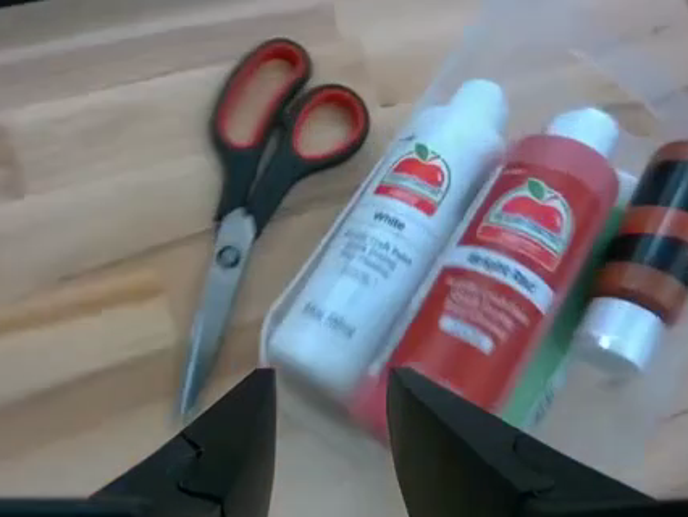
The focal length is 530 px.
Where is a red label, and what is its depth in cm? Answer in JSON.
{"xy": [417, 178], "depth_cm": 20.4}
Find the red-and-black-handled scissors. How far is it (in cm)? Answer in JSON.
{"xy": [252, 193], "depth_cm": 25.9}
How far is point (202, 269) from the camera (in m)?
0.256
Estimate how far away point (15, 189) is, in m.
0.248
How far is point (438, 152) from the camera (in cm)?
20.7
